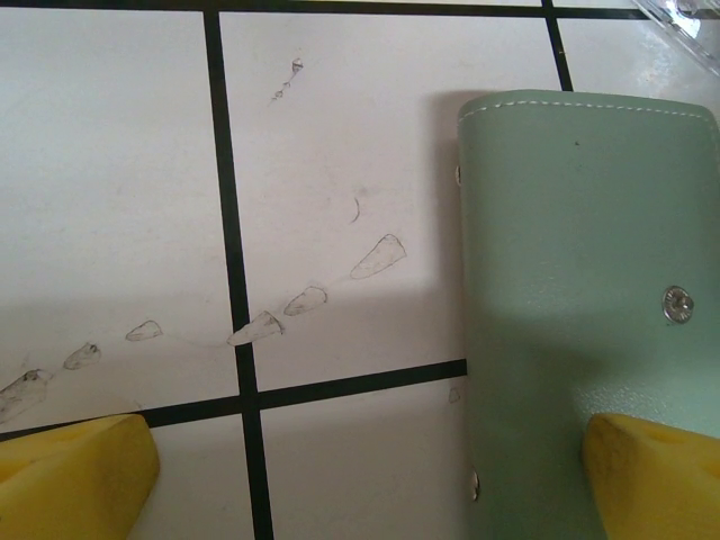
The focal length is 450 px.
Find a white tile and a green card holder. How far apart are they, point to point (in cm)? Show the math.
White tile: at (371, 466), depth ~ 10.1 cm
Green card holder: at (591, 190), depth ~ 10.1 cm
Difference in the image plane ~ 8.0 cm
Depth difference = 10.1 - 10.1 = 0.0 cm
Total distance = sqrt(difference in the image plane**2 + depth difference**2) = sqrt(8.0**2 + 0.0**2) = 8.0 cm
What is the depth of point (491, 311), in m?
0.097
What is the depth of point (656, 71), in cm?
13.9
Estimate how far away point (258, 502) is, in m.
0.095
